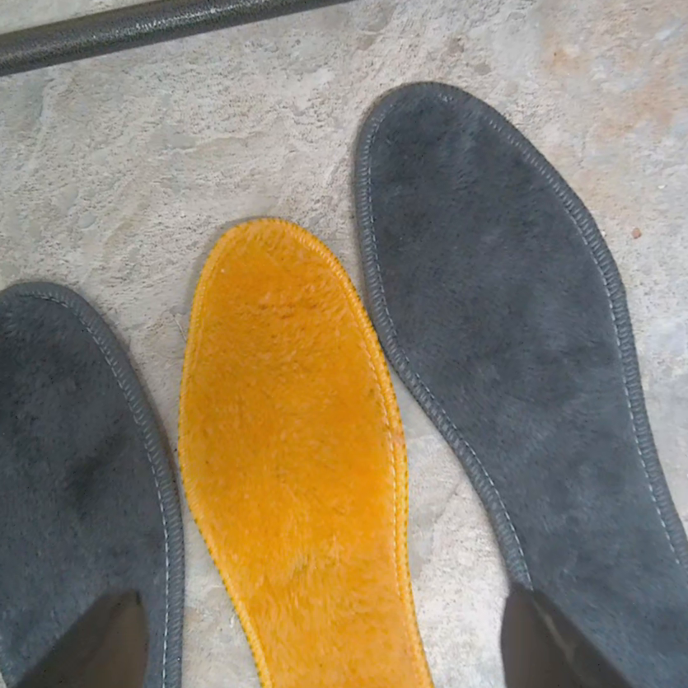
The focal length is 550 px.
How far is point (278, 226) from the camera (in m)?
0.204
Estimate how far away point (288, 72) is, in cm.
21.6
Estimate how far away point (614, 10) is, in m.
0.212
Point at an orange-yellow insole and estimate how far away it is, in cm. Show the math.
Pixel: (290, 428)
Edge pixels: (195, 518), (406, 484)
Apparent size = √((406 - 195)² + (518 - 484)²) = 214 px
Physical size ≈ 7.5 cm
Depth = focal length · physical size / apparent size = 550 · 7.5 / 214 = 19.3 cm
